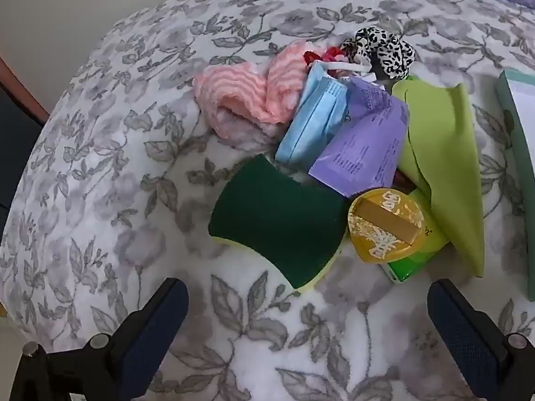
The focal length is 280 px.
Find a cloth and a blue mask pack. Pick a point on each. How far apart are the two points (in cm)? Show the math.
Cloth: at (236, 98), depth: about 21.2 cm
Blue mask pack: at (321, 108), depth: about 20.1 cm
Offset across the image: about 6.8 cm
Depth offset = 21.2 - 20.1 = 1.1 cm
Distance = sqrt(offset across the image^2 + depth offset^2) = sqrt(6.8^2 + 1.1^2) = 6.9 cm
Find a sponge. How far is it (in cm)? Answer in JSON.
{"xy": [293, 223], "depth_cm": 19.1}
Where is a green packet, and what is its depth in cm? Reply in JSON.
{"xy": [403, 269], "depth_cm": 17.7}
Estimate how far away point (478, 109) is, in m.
0.24
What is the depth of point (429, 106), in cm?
22.0
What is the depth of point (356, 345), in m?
0.18
